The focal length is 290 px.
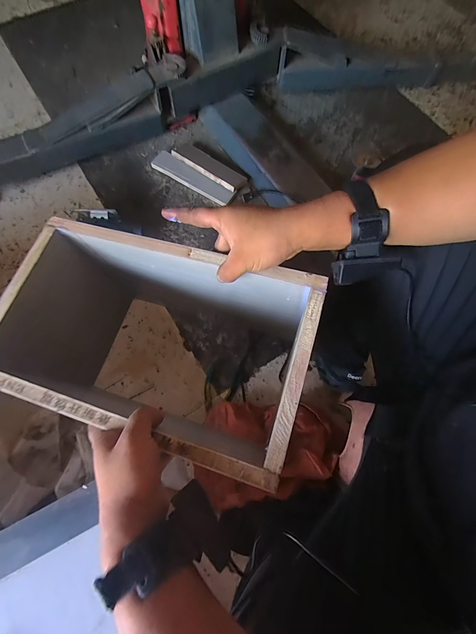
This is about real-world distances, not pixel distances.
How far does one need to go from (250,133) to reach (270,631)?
43.13 inches

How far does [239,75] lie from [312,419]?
1.06 meters

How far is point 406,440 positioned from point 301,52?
1142 mm

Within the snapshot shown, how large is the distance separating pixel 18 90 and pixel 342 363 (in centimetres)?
137.8

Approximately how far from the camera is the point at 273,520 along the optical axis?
50.1 cm

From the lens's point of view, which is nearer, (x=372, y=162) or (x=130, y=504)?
(x=130, y=504)

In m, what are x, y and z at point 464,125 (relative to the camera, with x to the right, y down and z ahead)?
(0.756, -0.640, 0.984)

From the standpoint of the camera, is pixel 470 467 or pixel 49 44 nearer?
pixel 470 467

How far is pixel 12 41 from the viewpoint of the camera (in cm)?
107.5

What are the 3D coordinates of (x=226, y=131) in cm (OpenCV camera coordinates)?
(-3.8, -60.2, 95.4)

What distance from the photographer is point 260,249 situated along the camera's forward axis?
31.2cm

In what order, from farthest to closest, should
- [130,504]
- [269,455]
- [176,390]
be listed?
[176,390] > [269,455] > [130,504]

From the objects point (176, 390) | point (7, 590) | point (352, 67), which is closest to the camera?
point (7, 590)

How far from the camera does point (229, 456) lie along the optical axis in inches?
11.46

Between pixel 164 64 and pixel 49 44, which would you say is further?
pixel 49 44

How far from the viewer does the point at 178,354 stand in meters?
0.77

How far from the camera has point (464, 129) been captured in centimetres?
98.5

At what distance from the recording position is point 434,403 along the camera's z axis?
32.4 centimetres

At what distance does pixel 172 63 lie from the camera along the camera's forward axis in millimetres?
847

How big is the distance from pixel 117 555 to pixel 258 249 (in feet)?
0.96

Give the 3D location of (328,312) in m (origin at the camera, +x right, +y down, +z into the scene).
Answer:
(0.160, -0.007, 0.517)

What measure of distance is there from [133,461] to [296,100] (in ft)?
4.00

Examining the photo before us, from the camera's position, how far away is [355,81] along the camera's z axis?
1.02 meters
